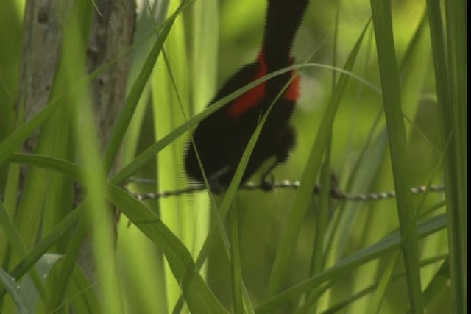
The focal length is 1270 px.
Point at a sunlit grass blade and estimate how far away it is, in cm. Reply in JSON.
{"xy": [307, 180], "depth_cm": 95.8}
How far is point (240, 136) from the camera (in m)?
1.236
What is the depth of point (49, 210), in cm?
97.8
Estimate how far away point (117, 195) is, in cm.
86.7
